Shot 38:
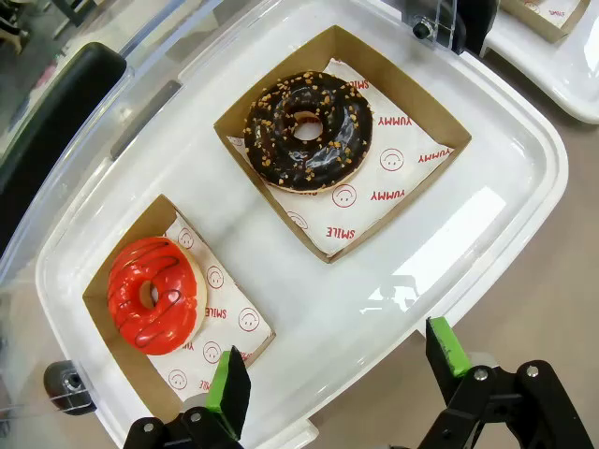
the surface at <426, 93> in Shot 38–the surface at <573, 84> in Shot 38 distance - 153mm.
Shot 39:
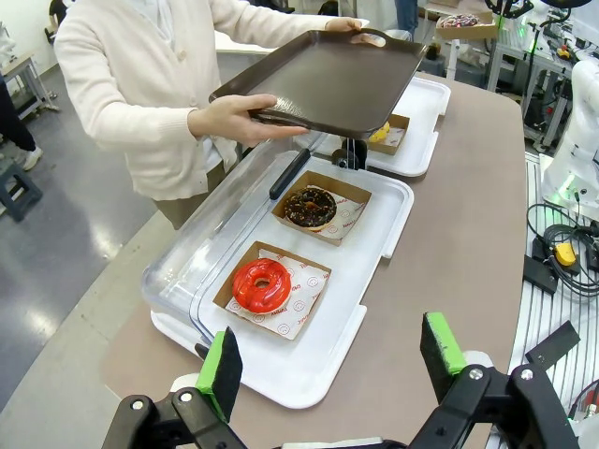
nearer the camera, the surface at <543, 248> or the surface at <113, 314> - The surface at <543, 248>.
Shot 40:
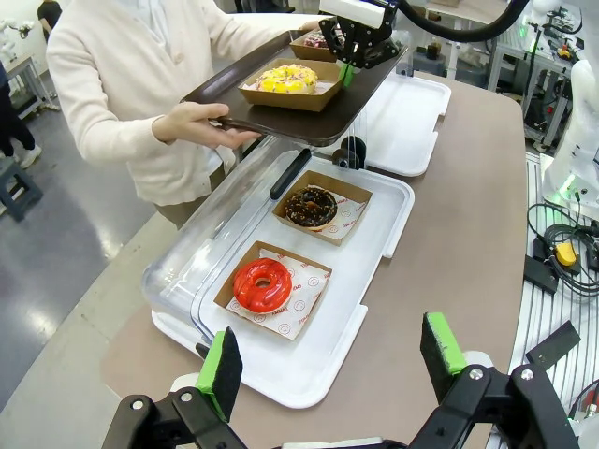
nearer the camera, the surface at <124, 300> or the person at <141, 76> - The person at <141, 76>.
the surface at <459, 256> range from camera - 550mm.
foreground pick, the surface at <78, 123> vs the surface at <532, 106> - The surface at <78, 123>.
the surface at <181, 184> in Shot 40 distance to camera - 748mm.
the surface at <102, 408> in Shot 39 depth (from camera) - 1097mm.
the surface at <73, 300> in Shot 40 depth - 1435mm.
